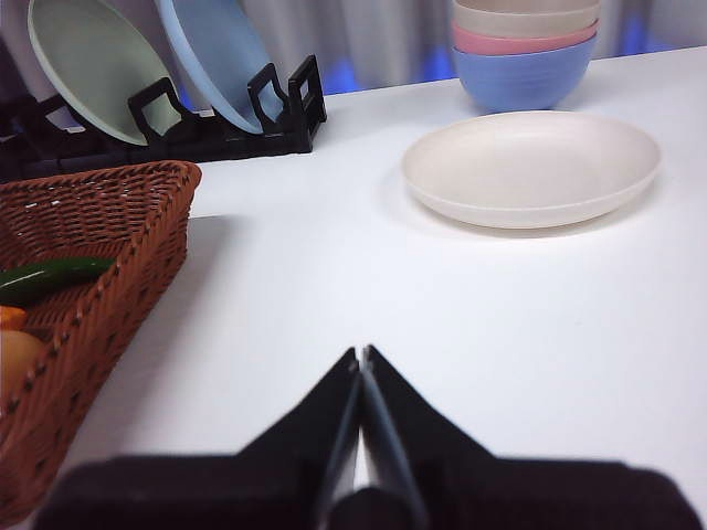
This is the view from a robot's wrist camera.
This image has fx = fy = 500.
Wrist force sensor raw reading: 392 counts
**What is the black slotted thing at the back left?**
It is a rack holding plates upright.

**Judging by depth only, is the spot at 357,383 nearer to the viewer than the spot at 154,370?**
yes

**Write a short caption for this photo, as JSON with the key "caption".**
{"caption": "A robot gripper over a white table with dishes and a wicker basket"}

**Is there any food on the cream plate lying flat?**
No, it's empty.

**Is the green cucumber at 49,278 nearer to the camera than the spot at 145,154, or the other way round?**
the green cucumber at 49,278

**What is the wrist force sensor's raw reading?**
The wrist force sensor reads 392 counts.

